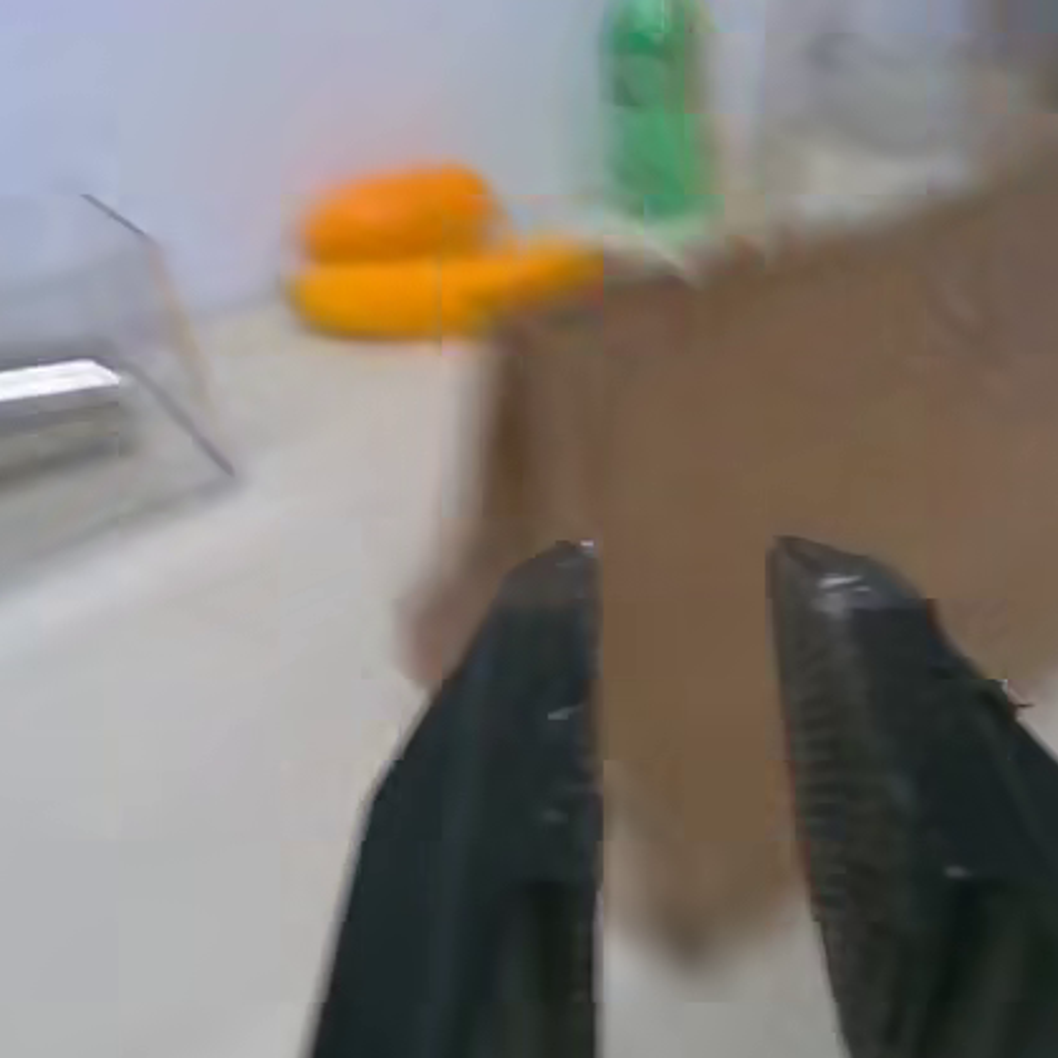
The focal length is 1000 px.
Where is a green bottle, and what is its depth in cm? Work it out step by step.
Position in the image: (650, 36)
Edges: (607, 77), (698, 71)
Apparent size = √((698 − 607)² + (77 − 71)²) = 91 px
Actual size ≈ 5.4 cm
Distance from the camera = focal length × actual size ÷ apparent size = 1000 × 5.4 ÷ 91 = 59.3 cm
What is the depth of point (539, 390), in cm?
16.1
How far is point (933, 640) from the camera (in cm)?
7.6
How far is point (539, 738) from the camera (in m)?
0.069
